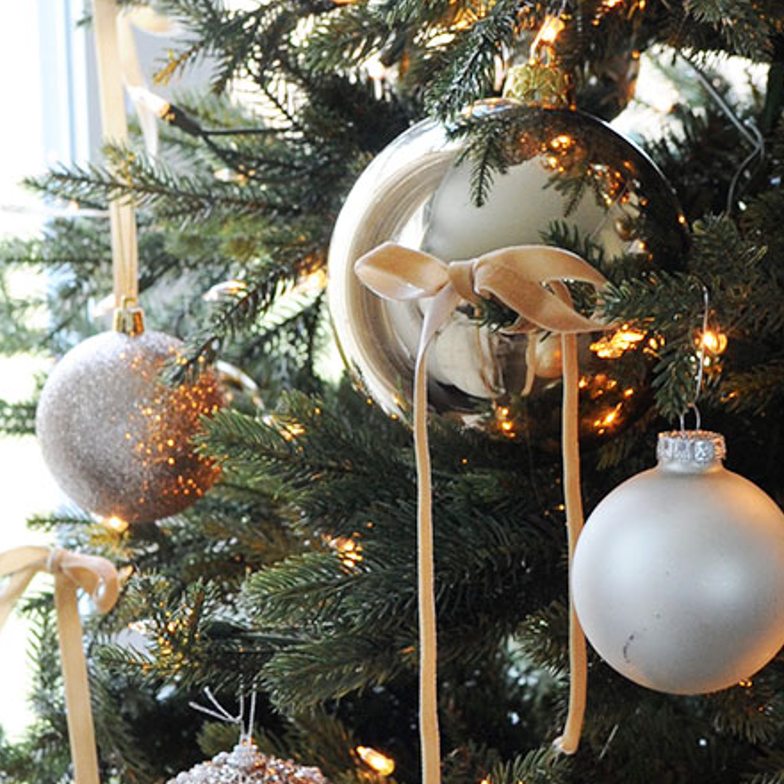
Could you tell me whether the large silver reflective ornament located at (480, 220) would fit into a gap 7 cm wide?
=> no
